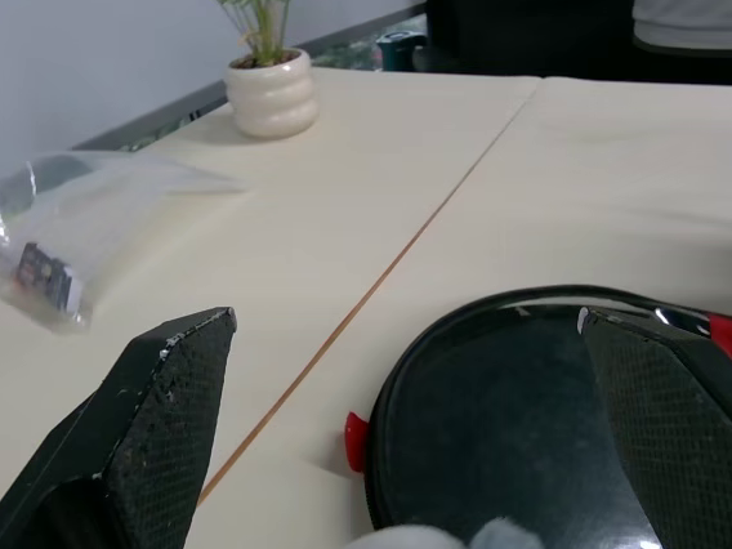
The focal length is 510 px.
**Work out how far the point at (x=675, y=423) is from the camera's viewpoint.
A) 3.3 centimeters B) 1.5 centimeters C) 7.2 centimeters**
C) 7.2 centimeters

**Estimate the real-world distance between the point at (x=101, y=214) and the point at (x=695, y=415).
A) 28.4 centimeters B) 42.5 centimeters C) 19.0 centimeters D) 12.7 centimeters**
B) 42.5 centimeters

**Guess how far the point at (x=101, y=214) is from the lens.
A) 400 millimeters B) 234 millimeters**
A) 400 millimeters

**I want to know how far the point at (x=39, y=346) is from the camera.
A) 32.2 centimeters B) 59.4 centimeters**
A) 32.2 centimeters

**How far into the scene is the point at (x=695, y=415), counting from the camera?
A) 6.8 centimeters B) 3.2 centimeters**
A) 6.8 centimeters

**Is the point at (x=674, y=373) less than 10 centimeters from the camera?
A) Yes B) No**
A) Yes

